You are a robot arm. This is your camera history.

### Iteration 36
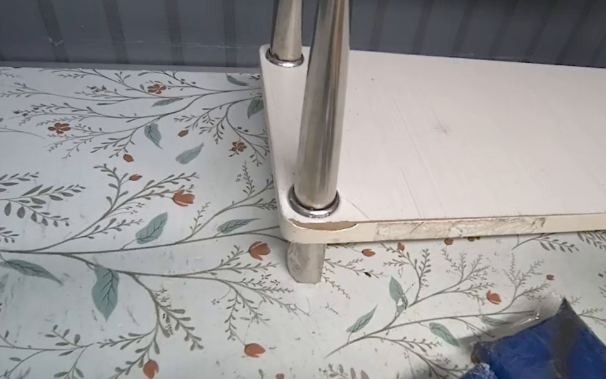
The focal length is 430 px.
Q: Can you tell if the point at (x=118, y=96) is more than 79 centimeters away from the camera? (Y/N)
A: N.
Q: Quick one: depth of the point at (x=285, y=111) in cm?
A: 31.6 centimeters.

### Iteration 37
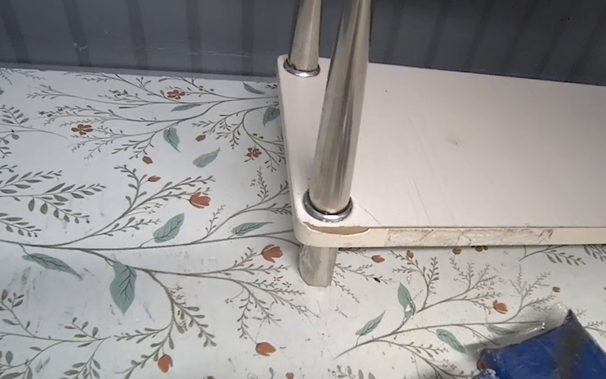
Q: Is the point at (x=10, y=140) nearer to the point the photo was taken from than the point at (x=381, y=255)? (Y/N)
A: N.
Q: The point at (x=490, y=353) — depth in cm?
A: 24.7 centimeters.
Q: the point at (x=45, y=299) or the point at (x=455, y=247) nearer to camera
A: The point at (x=45, y=299).
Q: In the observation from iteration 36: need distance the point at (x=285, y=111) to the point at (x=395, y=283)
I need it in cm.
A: 13.8 centimeters.
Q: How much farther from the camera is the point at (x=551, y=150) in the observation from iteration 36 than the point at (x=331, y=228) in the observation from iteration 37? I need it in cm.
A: 6.9 centimeters.
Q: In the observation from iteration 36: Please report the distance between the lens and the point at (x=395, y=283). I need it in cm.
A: 29.6 centimeters.
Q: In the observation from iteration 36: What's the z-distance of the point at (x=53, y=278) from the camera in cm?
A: 27.8 centimeters.
